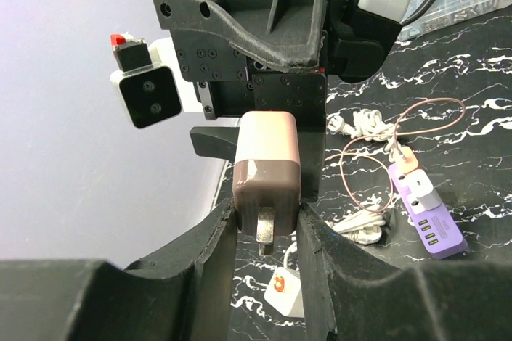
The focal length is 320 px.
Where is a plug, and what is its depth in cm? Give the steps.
Location: (282, 293)
Opposite edges: (280, 267), (285, 316)
Span in pixels = √((285 − 280)² + (316 − 267)²) = 49 px
Actual span ≈ 7.0 cm
Depth = focal length × actual span / span in pixels = 320 × 7.0 / 49 = 45.7 cm
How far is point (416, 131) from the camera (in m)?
0.51
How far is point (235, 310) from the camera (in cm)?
62.2
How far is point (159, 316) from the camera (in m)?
0.05
